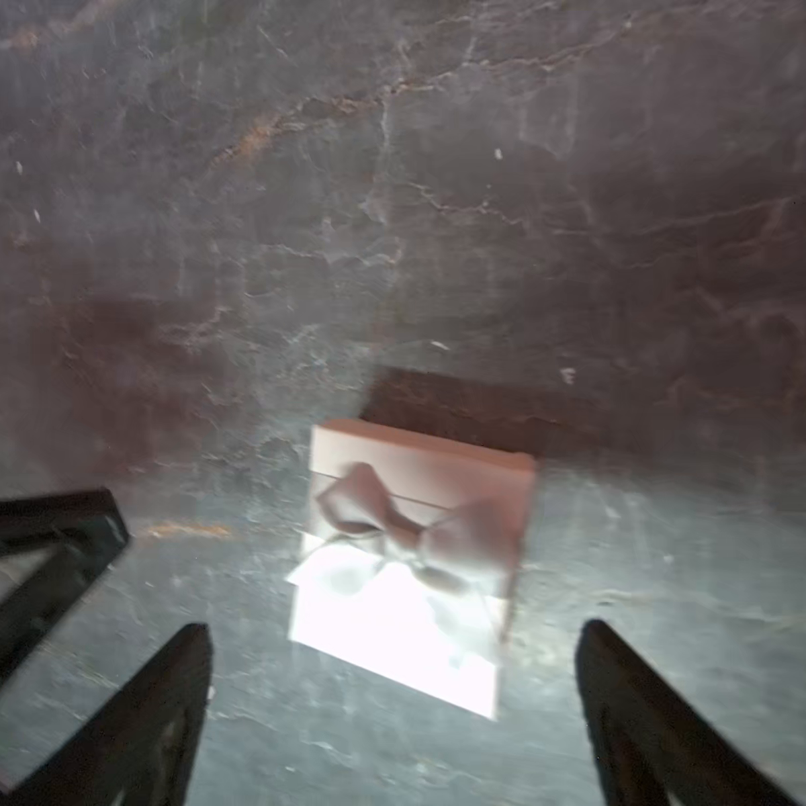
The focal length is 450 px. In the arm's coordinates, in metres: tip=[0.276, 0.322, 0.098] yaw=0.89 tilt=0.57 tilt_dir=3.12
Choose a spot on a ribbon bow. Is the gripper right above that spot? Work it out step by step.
Ribbon bow: pixel (459, 552)
Going straight down, the gripper lands at: (445, 568)
Error right in the image ≈ 0.004 m
Error up in the image ≈ 0.005 m
Image right, in the arm's axes = (cos(yaw), sin(yaw)) = (cos(0.89), sin(0.89)) = (0.629, 0.777)
Image up, in the arm's axes = (-sin(yaw), cos(yaw)) = (-0.777, 0.629)
Move = error right * image right + error up * image up = 0.004 * (0.629, 0.777) + 0.005 * (-0.777, 0.629) = (-0.001, 0.006) m
Goal = tip + move = (0.276, 0.322) + (-0.001, 0.006) = (0.275, 0.328) m
Length of the move = sqrt((-0.001)^2 + 0.006^2) = 0.006 m
Lined up (within 0.02 m)? 0.006 < 0.02, so yes
